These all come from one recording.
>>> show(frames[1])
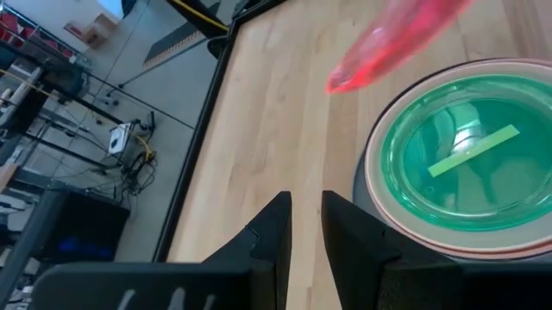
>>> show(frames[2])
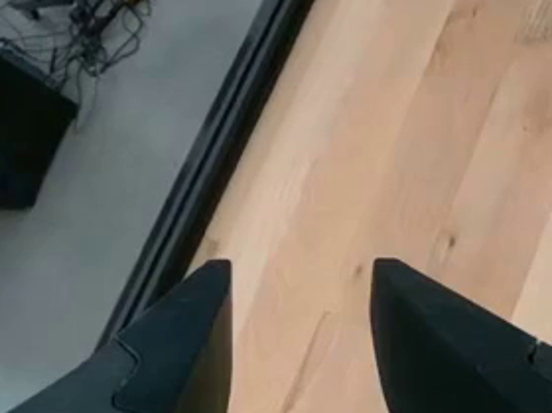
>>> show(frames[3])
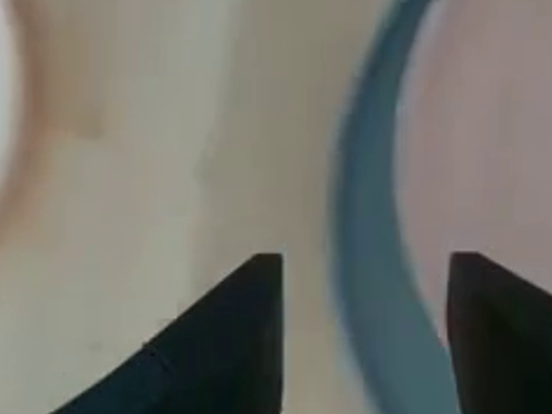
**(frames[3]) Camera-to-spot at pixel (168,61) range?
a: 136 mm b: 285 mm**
b

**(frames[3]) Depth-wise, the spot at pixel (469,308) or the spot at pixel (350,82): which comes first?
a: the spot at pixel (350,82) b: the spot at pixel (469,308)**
b

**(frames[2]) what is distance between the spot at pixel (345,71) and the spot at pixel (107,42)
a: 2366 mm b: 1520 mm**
a

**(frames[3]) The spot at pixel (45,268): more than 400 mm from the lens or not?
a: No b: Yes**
a

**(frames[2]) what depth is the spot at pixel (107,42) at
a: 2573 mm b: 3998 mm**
a

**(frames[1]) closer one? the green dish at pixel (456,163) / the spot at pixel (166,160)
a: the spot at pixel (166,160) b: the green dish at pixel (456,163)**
b

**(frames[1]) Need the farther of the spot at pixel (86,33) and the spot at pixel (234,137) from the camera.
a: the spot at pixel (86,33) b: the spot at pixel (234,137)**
a

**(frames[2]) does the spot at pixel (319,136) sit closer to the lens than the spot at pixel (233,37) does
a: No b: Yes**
b

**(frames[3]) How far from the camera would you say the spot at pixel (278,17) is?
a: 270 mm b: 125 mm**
a

